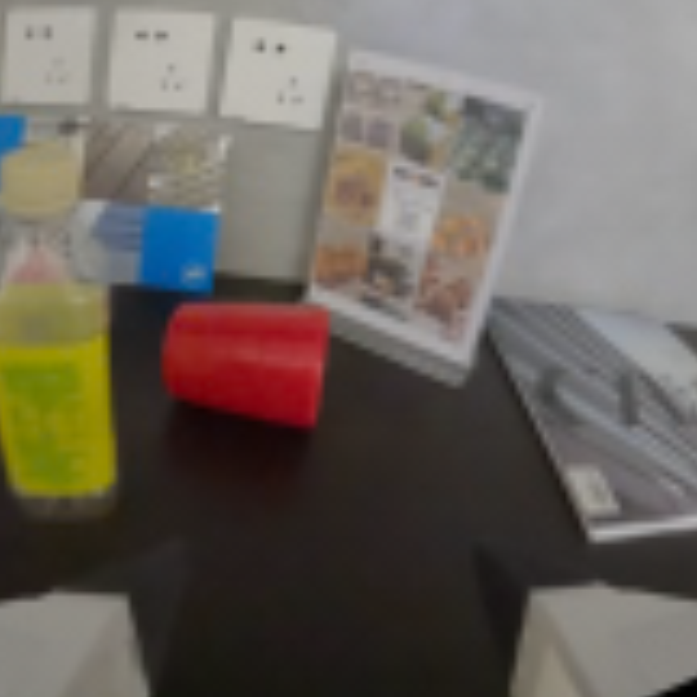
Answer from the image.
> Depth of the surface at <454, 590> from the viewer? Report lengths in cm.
25.8 centimetres.
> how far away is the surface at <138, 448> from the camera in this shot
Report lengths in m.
0.300 metres.
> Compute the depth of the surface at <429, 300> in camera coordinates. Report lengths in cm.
42.8 centimetres.
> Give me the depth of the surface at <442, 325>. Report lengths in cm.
43.0 centimetres.
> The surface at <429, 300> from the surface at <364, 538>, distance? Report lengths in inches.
8.2 inches.
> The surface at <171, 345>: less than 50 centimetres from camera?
Yes.
